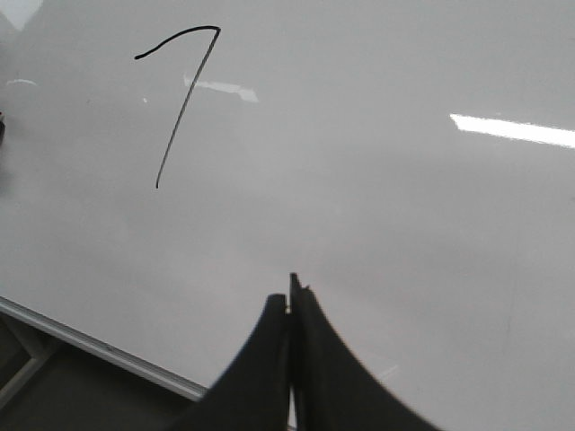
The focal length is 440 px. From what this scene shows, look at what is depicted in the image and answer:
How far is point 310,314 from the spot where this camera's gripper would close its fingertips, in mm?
20

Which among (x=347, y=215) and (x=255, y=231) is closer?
(x=347, y=215)

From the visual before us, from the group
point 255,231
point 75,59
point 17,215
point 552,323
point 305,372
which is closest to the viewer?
point 305,372

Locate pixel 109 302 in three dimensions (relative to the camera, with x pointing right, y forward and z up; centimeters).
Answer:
(-19.1, 48.4, -10.6)

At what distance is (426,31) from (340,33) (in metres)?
0.063

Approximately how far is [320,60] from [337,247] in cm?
15.0

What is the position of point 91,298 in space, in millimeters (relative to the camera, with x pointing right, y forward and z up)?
(-215, 495, -104)

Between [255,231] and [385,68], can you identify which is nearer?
[385,68]

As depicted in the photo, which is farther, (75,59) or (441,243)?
(75,59)

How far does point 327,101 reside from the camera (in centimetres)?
35.1

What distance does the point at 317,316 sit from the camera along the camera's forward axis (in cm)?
9.8

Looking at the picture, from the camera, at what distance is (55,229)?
1.636ft

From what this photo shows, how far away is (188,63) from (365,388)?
1.248 ft

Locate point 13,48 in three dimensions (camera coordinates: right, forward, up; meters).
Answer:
(-0.286, 0.471, 0.166)

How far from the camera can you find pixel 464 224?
0.322 metres

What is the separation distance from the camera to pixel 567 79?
0.937 feet

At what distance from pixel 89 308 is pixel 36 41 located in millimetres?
288

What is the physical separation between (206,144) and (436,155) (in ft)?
0.663

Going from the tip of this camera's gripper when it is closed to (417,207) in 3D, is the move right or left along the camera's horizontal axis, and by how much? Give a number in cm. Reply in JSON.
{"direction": "right", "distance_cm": 9.7}

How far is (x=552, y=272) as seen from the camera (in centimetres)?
30.4

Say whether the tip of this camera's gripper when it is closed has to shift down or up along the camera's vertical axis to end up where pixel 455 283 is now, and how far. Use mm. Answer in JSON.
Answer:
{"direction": "down", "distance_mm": 26}

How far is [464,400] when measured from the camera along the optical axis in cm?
34.1

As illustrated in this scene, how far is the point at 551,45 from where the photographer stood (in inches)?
11.29

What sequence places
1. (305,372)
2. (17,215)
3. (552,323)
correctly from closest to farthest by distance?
(305,372)
(552,323)
(17,215)

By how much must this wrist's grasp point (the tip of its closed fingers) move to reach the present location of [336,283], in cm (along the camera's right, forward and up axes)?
(4.0, 25.3, -3.3)

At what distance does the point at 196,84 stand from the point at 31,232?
276mm

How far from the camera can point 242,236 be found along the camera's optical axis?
15.86 inches
